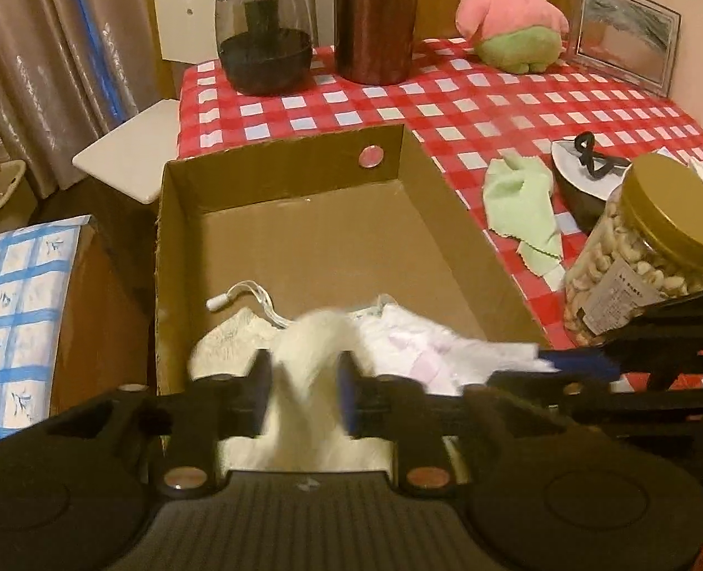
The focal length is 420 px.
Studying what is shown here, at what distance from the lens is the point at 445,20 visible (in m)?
0.611

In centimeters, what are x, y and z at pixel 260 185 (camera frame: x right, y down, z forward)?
(-8.1, -9.0, 36.0)

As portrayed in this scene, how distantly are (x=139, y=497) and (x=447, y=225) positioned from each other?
0.302 meters

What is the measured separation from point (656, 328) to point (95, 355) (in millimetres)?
898

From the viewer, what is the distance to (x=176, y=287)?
0.892 ft

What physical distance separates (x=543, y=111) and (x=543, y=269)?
291 millimetres

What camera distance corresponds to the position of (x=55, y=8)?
0.897m

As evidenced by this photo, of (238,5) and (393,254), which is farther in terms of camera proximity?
(238,5)

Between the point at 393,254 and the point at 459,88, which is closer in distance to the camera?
the point at 393,254

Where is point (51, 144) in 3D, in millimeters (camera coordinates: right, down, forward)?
(-1248, -581, 1328)

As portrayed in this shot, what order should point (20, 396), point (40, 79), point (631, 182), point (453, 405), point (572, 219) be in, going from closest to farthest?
point (453, 405) < point (631, 182) < point (572, 219) < point (20, 396) < point (40, 79)

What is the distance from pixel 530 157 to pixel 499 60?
22.3cm

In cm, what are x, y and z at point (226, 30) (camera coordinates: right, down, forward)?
(-15.2, -32.4, 43.7)

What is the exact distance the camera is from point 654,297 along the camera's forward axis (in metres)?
0.221

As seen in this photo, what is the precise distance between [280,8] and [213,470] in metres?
0.533

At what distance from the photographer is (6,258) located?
683 millimetres

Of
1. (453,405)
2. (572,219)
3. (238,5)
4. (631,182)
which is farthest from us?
(238,5)

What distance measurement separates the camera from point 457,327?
303 millimetres

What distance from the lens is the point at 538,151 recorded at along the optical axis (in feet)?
1.453

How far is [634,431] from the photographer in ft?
0.340

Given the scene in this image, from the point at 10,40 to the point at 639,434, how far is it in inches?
71.67

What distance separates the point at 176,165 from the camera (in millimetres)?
315

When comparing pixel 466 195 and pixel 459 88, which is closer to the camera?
pixel 466 195
